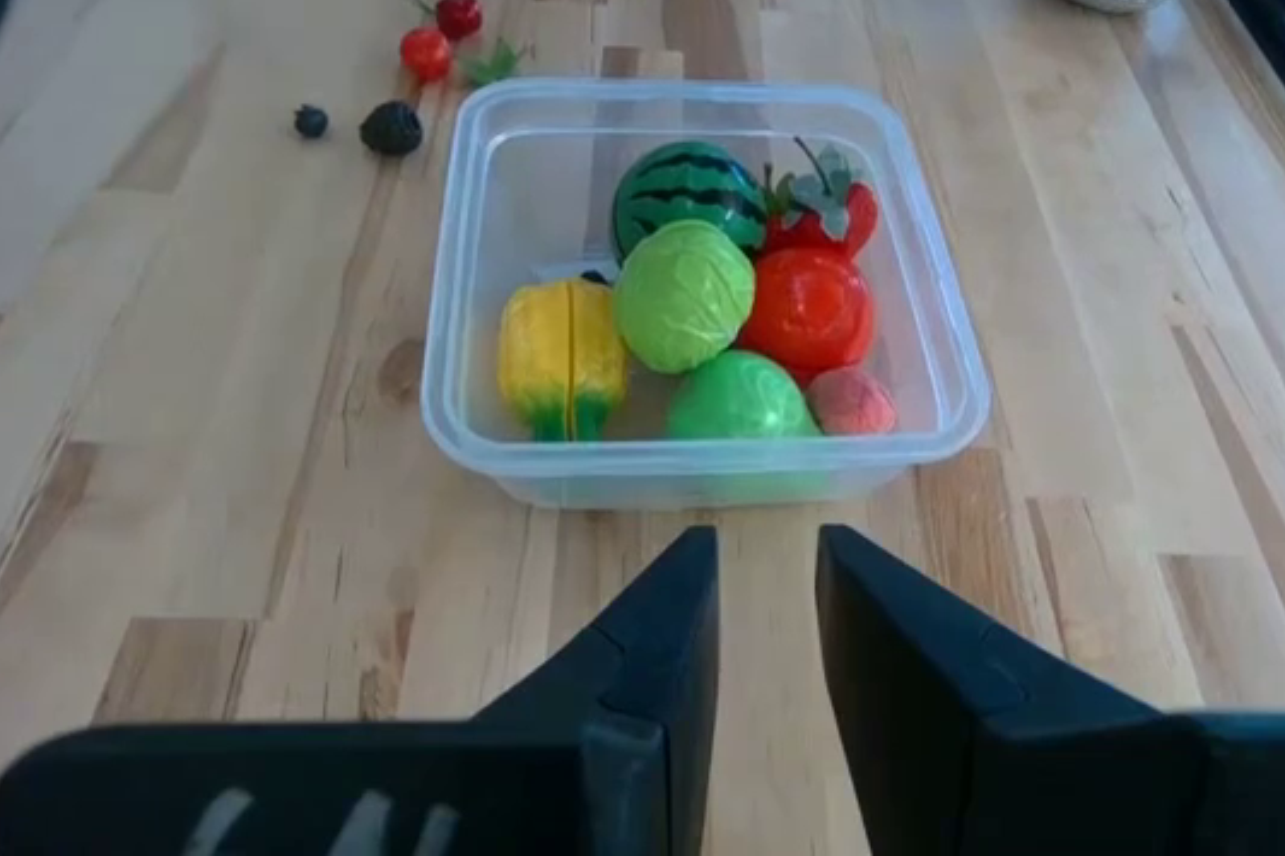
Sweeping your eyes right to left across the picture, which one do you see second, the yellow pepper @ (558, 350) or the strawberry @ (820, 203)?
the yellow pepper
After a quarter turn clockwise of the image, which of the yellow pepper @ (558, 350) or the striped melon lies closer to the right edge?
the striped melon
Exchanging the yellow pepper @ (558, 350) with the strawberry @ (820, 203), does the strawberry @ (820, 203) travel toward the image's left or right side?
left
